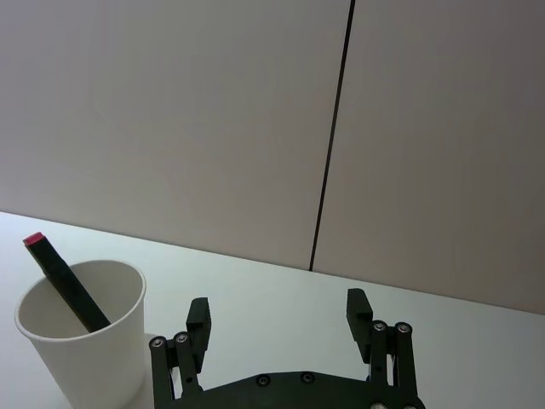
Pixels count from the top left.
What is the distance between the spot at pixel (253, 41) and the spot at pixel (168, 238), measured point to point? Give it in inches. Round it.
Roughly 12 in in a straight line.

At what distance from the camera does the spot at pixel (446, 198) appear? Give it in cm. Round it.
The depth is 39 cm.

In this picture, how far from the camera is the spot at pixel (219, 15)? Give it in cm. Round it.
Its depth is about 35 cm.

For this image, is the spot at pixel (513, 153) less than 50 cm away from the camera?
Yep

